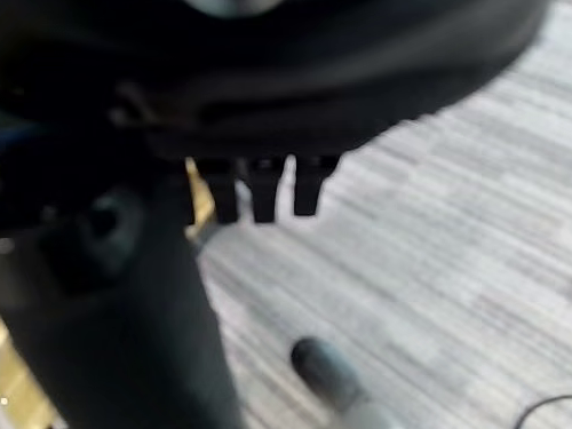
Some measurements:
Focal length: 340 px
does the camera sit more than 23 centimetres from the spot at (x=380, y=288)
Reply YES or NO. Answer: YES.
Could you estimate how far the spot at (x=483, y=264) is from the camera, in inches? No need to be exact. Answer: I'd estimate 21 inches.
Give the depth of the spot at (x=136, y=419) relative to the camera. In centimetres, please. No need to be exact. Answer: 8 centimetres.
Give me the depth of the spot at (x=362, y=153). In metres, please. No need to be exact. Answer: The depth is 0.61 metres.
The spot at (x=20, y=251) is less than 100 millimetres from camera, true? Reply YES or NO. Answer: YES.
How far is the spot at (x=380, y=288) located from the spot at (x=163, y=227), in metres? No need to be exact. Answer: That's roughly 0.50 metres.
